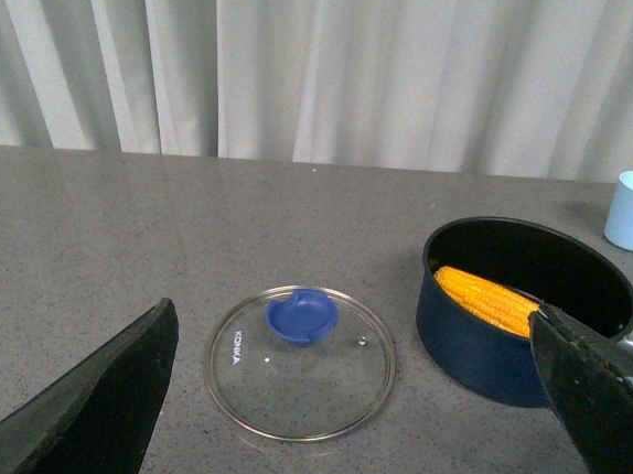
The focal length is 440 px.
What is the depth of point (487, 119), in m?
0.71
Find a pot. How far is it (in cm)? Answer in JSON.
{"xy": [534, 259], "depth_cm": 44.2}
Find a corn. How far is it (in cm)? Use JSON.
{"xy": [497, 305], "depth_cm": 36.9}
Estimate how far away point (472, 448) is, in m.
0.32
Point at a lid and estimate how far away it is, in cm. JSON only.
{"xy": [301, 366], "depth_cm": 38.3}
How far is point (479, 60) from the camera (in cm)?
63.5
